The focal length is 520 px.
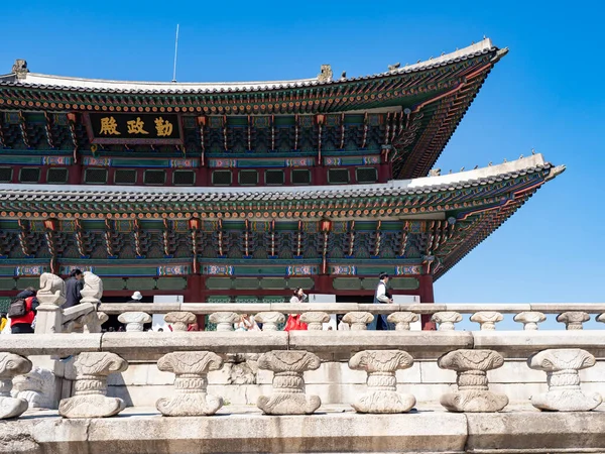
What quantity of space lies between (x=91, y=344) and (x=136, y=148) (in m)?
14.6

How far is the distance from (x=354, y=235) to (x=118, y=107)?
8.84 metres

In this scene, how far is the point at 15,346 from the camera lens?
5273mm

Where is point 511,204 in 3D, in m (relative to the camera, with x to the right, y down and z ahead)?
(6.53, -0.71, 16.27)

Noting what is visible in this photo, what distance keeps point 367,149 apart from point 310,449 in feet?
49.7

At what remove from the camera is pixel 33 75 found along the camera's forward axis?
75.9 ft

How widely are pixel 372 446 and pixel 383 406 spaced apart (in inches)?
15.0

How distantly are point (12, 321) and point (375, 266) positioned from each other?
10.9 meters

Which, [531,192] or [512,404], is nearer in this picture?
[512,404]

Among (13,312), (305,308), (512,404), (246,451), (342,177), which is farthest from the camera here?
(342,177)

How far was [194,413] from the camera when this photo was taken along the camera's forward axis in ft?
16.3

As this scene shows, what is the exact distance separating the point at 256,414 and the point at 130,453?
4.07 ft

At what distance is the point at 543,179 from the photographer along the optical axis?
51.0 ft

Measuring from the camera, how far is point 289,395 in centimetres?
503

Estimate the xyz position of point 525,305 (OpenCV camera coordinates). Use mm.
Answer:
(5159, 1805, 12047)

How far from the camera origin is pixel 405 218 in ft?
54.9

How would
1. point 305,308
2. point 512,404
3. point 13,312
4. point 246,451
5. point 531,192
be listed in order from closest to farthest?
point 246,451 < point 512,404 < point 13,312 < point 305,308 < point 531,192

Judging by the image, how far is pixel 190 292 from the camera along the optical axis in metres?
17.3

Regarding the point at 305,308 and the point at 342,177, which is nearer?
the point at 305,308

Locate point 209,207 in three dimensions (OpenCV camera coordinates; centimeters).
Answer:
(-281, -59, 1570)

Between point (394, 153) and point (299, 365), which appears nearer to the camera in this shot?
point (299, 365)

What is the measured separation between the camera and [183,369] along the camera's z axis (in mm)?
5133

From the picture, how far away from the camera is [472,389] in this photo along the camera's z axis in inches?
204
